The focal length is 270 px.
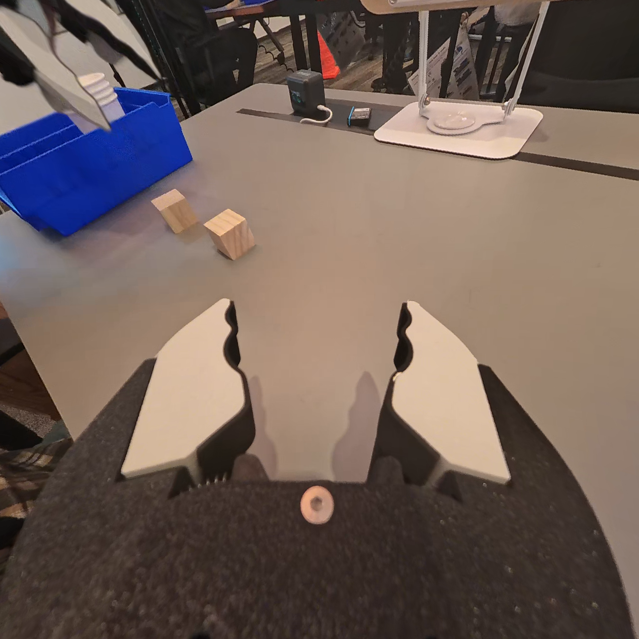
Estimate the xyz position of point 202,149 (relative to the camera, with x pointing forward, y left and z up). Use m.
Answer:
(0.556, 0.242, 0.353)

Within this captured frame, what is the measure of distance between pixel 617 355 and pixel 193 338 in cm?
29.5

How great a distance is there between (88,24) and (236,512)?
0.440 m

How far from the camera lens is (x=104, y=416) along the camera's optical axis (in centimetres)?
6.8

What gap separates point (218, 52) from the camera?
1.949 metres

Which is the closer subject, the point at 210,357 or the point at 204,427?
the point at 204,427

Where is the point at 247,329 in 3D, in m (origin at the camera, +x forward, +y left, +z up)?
(0.274, 0.074, -0.010)

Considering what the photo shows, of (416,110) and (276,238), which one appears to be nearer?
(276,238)

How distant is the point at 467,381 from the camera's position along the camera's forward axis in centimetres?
8.1

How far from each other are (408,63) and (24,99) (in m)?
4.368

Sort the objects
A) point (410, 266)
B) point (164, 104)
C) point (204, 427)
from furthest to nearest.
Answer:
point (164, 104), point (410, 266), point (204, 427)

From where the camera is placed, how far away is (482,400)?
0.075 meters

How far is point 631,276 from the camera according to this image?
24.1 cm

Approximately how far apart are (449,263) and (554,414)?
159mm

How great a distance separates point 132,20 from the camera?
5.760 ft

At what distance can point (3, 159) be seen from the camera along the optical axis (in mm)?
466

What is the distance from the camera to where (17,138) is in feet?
1.543

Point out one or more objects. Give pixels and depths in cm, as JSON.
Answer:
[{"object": "blue bin", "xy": [93, 173], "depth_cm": 41.7}, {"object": "small black battery", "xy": [359, 115], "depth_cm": 50.4}, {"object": "grey table", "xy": [380, 224], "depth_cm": 33.4}, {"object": "black charger block", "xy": [306, 91], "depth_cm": 53.4}]
